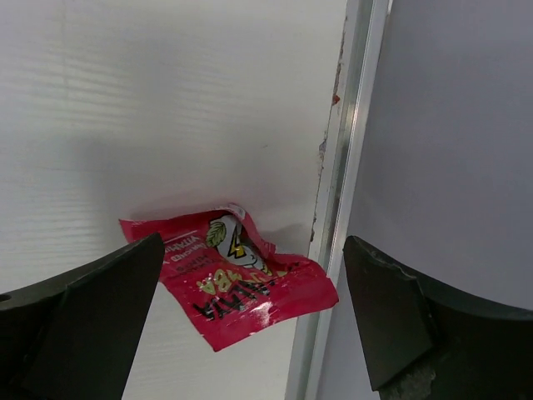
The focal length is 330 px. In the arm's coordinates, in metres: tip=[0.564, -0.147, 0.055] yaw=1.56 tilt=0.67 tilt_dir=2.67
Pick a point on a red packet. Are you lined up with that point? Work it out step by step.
Red packet: at (229, 279)
Going straight down, the gripper lands at: (245, 230)
Error right in the image ≈ -0.010 m
Error up in the image ≈ -0.021 m
Image right, in the arm's axes = (cos(yaw), sin(yaw)) = (cos(1.56), sin(1.56)) = (0.011, 1.000)
Image up, in the arm's axes = (-sin(yaw), cos(yaw)) = (-1.000, 0.011)
Move = error right * image right + error up * image up = -0.010 * (0.011, 1.000) + (-0.021) * (-1.000, 0.011) = (0.021, -0.010) m
New position = tip + move = (0.564, -0.147) + (0.021, -0.010) = (0.585, -0.157) m
Length of the move = sqrt(0.021^2 + (-0.010)^2) = 0.023 m
Lined up (within 0.02 m)? 0.023 >= 0.02, so no
